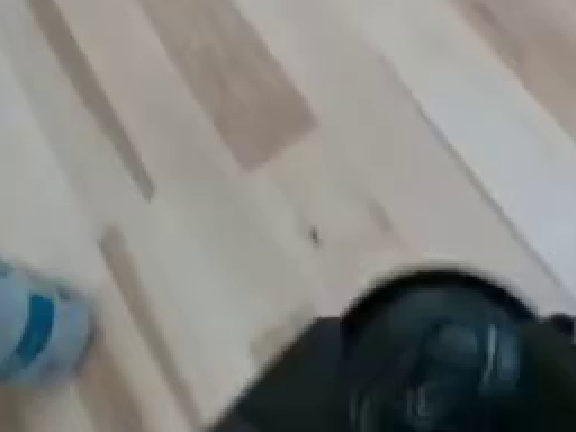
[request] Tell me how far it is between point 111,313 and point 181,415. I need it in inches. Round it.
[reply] It comes to 3 inches.
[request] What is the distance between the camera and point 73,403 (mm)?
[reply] Roughly 378 millimeters from the viewpoint.
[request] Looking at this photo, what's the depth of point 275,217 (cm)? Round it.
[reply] The camera is 36 centimeters from point 275,217.
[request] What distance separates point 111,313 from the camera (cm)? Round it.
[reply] Point 111,313 sits about 39 centimeters away.
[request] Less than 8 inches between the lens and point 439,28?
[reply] no
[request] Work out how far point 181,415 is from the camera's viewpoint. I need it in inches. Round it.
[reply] 14 inches, roughly.
